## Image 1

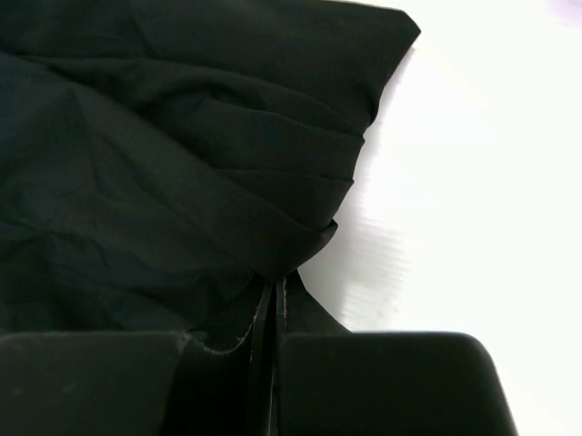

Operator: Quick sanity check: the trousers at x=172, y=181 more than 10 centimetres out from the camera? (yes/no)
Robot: Yes.
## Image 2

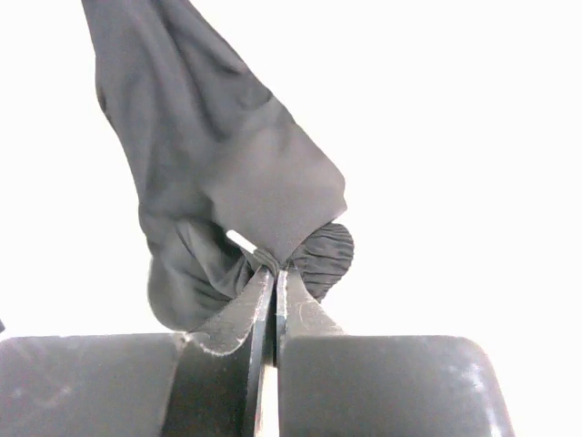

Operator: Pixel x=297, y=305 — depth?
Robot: Roughly 9.4 centimetres.
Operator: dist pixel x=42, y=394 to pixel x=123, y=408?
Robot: Roughly 0.8 centimetres.
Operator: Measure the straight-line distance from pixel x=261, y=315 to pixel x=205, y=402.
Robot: Roughly 4.5 centimetres.
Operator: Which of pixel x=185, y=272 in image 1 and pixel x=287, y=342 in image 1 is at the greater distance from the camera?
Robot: Pixel x=185, y=272 in image 1.
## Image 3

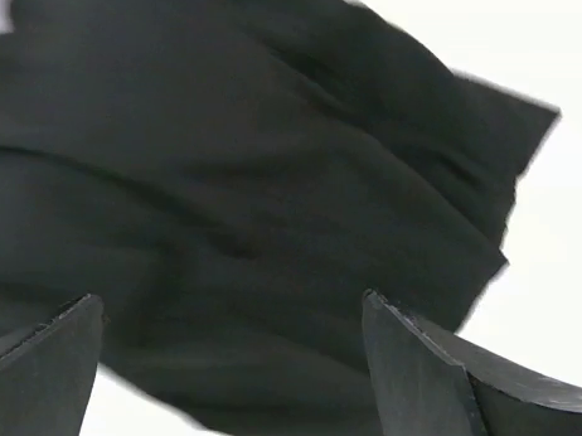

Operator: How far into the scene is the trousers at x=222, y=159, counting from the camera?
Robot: Roughly 28.2 centimetres.
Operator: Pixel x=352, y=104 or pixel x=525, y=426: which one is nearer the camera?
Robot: Pixel x=525, y=426.
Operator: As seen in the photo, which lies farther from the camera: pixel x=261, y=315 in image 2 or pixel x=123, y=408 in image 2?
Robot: Pixel x=261, y=315 in image 2.
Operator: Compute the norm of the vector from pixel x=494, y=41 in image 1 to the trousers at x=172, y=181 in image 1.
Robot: Roughly 15.7 centimetres.
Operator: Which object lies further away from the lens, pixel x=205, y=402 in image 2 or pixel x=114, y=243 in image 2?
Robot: Pixel x=114, y=243 in image 2.
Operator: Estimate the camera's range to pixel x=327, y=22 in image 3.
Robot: Roughly 30.2 centimetres.
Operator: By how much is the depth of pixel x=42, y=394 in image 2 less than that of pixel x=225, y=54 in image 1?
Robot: 13.8 centimetres.
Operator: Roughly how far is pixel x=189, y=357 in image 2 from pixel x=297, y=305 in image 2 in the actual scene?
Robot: Roughly 5.9 centimetres.
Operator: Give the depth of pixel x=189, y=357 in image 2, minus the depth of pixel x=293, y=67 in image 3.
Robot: -26.3 centimetres.
